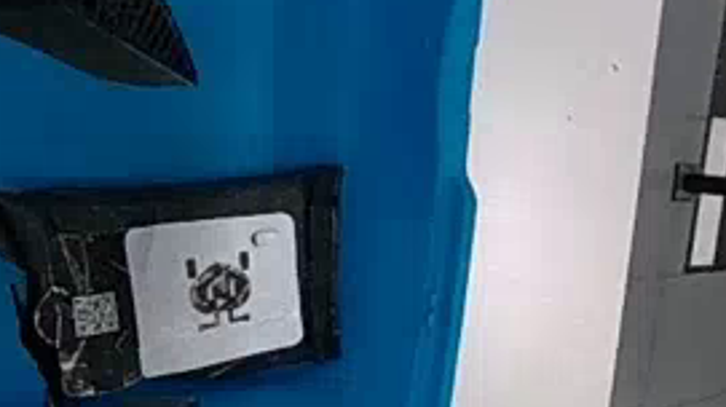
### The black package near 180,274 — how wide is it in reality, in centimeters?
Somewhere near 6.9 cm.

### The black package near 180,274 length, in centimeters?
It measures roughly 11.9 cm.

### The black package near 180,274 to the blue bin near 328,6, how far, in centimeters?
Roughly 13.2 cm.

